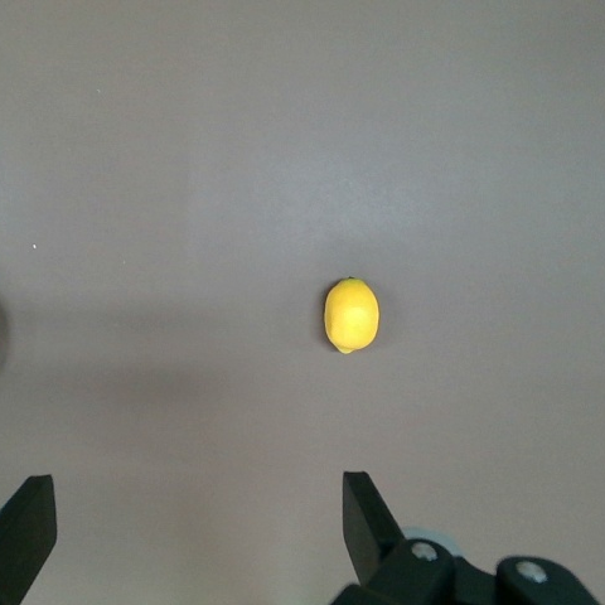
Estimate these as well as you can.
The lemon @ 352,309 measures 6 centimeters across.
